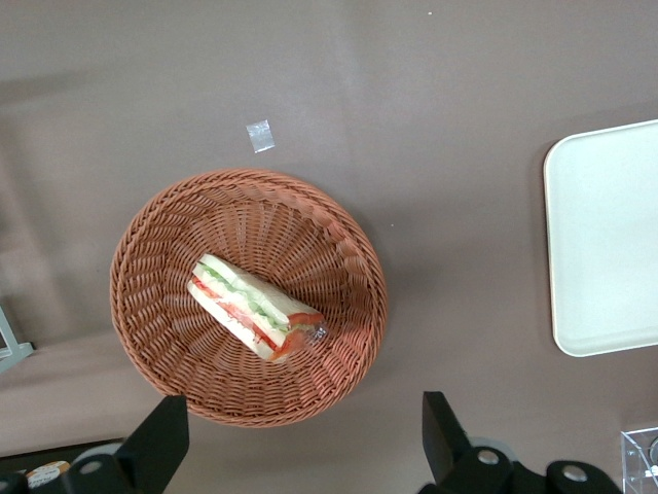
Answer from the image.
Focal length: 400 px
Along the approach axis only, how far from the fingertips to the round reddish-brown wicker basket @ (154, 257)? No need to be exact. 27cm
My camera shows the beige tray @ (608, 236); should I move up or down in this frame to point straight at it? up
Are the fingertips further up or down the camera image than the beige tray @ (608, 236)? down
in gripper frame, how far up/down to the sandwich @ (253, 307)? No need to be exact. down: 4cm
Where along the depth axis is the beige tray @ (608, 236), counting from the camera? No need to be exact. 45cm
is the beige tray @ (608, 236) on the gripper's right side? yes
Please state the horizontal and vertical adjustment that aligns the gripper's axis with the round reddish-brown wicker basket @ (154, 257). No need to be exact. left: 18cm and up: 0cm
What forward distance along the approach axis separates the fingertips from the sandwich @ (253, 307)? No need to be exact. 22cm
